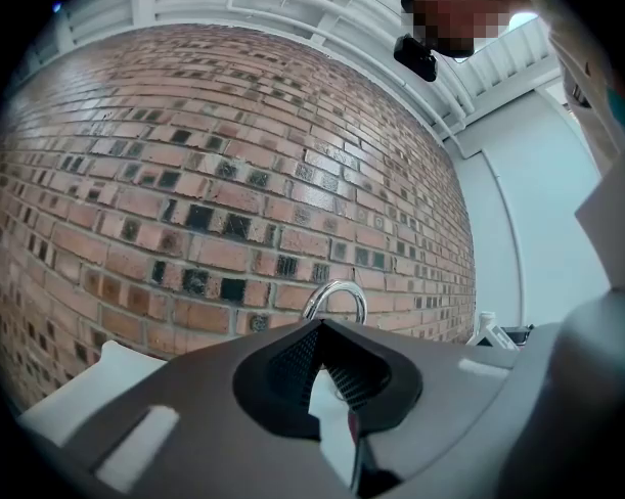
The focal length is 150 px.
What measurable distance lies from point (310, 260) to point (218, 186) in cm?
25.8

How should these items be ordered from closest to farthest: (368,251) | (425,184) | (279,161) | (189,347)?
(189,347) → (279,161) → (368,251) → (425,184)

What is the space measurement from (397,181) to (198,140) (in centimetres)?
67.6

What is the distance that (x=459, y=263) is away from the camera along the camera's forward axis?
74.9 cm

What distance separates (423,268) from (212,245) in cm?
70.2

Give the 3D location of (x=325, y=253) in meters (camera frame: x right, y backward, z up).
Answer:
(0.032, -0.365, -0.009)

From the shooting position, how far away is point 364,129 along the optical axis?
52.8 cm

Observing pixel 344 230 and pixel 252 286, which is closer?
pixel 252 286

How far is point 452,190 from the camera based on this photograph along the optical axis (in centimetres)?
92.1

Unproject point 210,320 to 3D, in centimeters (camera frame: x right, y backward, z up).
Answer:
(-19.3, -24.8, -13.4)

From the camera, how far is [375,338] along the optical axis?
0.075 m

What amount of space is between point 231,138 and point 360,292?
0.465m

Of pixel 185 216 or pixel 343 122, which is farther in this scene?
pixel 343 122

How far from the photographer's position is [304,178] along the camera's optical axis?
37.2 centimetres

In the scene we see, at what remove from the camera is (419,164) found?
69.9cm

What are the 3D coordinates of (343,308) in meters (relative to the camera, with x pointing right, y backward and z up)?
(0.075, -0.363, -0.146)

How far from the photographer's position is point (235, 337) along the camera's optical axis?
0.260 m

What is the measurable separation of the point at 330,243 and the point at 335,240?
1.5 cm

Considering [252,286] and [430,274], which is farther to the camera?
[430,274]

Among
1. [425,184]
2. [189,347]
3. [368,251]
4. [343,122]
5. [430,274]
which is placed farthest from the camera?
[425,184]

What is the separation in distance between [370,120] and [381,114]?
18.6 cm

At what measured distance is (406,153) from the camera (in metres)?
0.647

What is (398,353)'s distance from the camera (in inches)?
2.34
